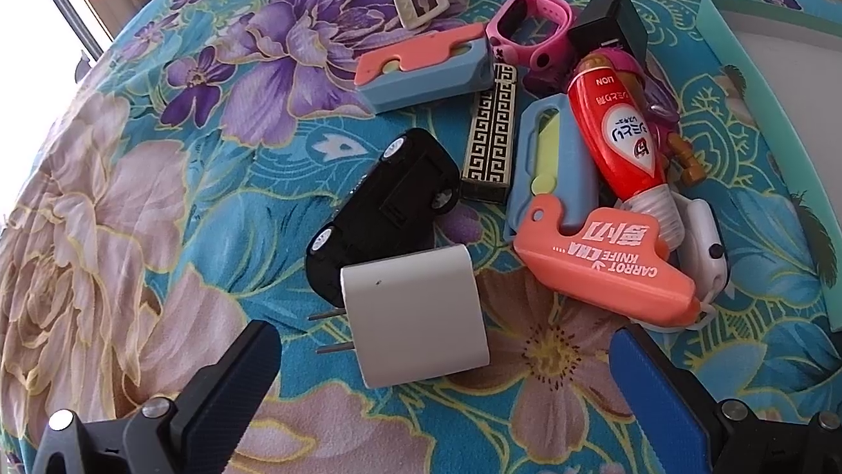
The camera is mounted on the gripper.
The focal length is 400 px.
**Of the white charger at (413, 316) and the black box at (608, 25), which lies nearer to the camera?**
white charger

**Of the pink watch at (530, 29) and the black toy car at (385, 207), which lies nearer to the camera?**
black toy car

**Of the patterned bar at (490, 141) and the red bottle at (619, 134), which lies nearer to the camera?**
red bottle

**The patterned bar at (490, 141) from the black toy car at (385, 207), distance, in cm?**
5.7

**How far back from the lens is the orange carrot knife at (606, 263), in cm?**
11.5

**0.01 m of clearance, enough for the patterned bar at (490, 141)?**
No.

